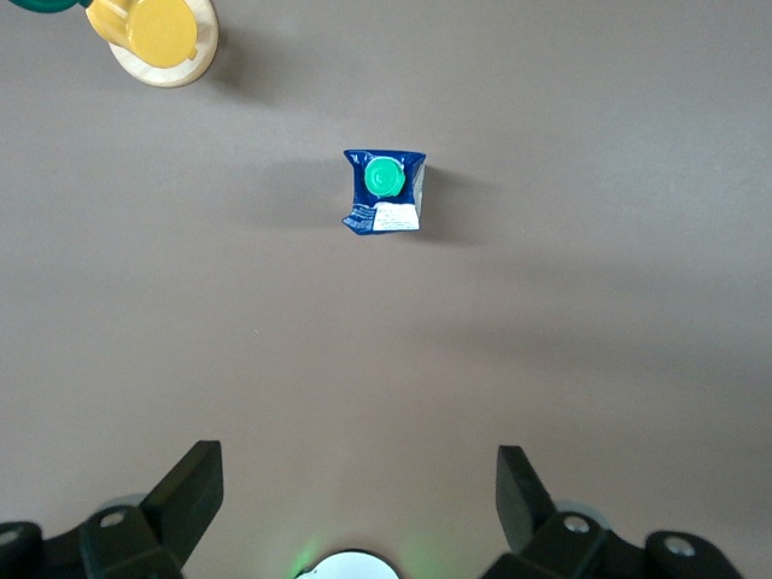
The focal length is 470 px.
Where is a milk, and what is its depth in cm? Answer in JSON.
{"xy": [385, 192], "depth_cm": 38.6}
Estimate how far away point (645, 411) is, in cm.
63.6
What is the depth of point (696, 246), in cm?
58.4
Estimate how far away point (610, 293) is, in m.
0.601
